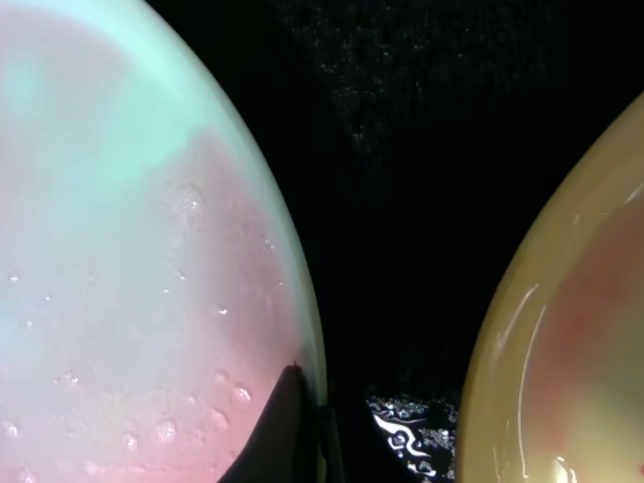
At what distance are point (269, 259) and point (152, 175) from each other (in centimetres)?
3.5

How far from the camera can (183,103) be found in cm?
9.6

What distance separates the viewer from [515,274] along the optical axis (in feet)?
0.274

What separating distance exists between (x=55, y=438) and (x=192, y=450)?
0.161 ft

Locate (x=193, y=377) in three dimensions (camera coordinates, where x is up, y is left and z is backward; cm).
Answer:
(-3.5, 3.3, -11.1)

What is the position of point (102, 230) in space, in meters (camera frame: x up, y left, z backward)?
(0.003, 0.056, -0.108)

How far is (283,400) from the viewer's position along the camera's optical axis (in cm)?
7.6

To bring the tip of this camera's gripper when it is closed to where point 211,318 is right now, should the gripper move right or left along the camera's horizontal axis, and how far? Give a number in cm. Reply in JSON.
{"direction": "left", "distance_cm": 2.3}

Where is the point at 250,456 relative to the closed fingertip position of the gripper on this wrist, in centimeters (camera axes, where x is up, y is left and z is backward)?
(0.5, 0.6, 3.5)

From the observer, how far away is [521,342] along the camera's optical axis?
0.266ft

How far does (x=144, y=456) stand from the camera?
4.78 inches

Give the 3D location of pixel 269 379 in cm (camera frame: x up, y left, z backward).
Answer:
(-3.1, 1.2, -9.9)

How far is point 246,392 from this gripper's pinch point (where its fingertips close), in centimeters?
1.6

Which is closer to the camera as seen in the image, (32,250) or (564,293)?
(564,293)

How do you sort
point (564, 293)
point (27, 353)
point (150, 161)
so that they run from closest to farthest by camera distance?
point (564, 293) < point (150, 161) < point (27, 353)

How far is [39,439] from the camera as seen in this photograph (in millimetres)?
131

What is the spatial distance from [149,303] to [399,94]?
78mm

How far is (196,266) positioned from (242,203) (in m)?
0.020

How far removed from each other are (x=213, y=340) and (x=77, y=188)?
0.051 metres

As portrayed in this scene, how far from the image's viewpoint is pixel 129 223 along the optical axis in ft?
0.348

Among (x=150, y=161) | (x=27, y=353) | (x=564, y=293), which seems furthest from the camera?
(x=27, y=353)

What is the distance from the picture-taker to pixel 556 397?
0.081 metres

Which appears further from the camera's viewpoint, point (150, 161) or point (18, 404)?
point (18, 404)

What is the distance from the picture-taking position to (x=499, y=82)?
0.263ft

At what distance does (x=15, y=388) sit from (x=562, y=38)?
165 millimetres

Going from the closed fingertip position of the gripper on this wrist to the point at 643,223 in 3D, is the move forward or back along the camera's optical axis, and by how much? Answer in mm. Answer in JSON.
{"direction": "back", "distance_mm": 23}

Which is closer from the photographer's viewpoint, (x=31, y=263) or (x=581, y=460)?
(x=581, y=460)
